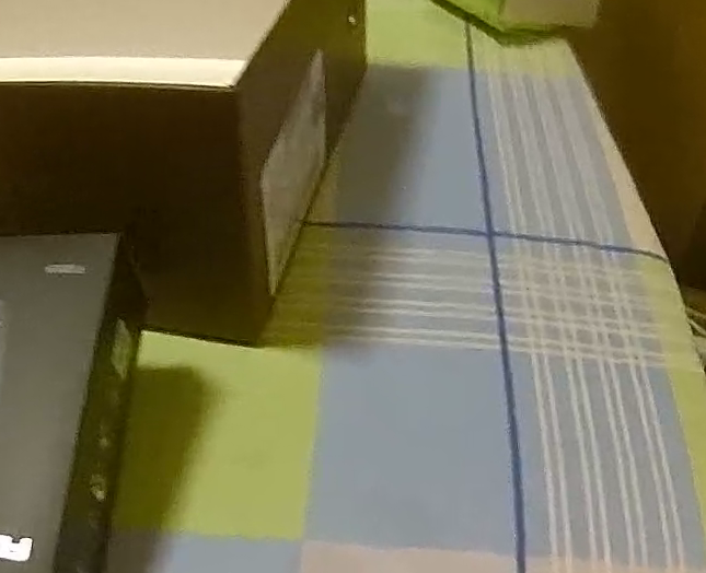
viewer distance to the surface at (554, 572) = 259 mm
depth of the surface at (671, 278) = 386 mm
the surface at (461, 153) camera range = 448 mm
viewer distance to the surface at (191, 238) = 300 mm
